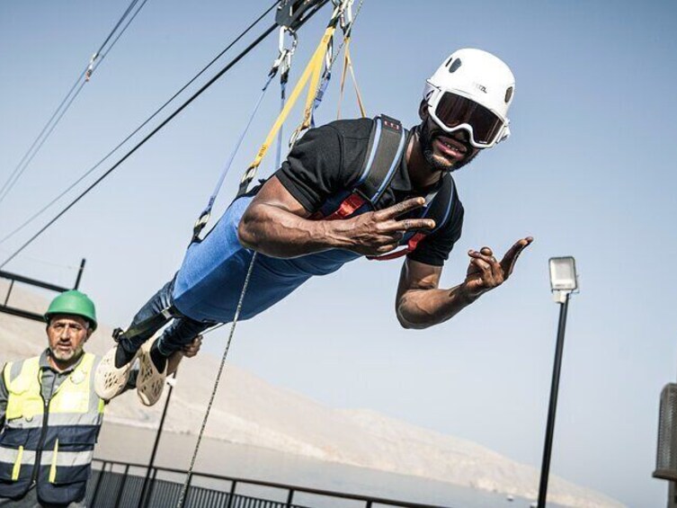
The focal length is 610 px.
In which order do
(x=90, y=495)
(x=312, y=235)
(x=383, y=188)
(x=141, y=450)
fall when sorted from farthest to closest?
(x=141, y=450)
(x=90, y=495)
(x=383, y=188)
(x=312, y=235)

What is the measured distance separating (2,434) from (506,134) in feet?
10.9

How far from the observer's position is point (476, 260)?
2.81 meters

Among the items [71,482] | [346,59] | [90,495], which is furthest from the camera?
[90,495]

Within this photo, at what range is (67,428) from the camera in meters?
3.61

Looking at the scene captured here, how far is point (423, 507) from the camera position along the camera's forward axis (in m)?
7.11

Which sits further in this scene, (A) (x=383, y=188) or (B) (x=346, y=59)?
(B) (x=346, y=59)

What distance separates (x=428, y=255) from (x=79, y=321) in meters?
2.22

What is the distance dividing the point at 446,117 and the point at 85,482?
295 centimetres

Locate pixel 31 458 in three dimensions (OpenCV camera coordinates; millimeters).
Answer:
(-1759, 1172, 3501)

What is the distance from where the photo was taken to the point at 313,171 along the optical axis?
2.76 meters

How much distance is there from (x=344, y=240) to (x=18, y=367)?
2.55 meters

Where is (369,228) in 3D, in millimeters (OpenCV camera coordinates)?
(111, -91, 2213)

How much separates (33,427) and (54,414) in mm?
125

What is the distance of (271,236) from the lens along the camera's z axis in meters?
2.51

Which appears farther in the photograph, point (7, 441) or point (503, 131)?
point (7, 441)

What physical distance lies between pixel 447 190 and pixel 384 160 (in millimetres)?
600

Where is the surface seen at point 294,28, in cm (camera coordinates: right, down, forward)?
(-35, -181, 491)

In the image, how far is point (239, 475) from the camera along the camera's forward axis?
78.8 metres

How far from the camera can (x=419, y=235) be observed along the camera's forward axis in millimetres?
3481

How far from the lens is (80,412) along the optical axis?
3675mm

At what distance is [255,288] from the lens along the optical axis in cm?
352

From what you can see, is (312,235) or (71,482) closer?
(312,235)
